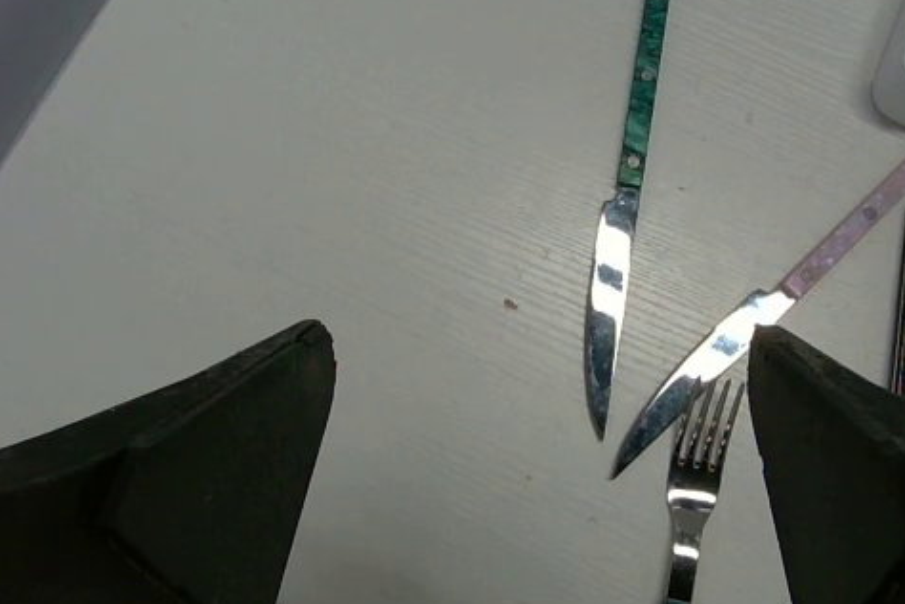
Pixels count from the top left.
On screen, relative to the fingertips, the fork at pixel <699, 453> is lower.
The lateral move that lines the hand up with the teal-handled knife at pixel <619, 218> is 1.2 inches right.
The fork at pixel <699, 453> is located 8.6 inches from the end effector's fingertips.
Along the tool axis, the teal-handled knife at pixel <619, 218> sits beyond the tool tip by 6.4 inches.
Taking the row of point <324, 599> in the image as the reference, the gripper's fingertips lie above it.
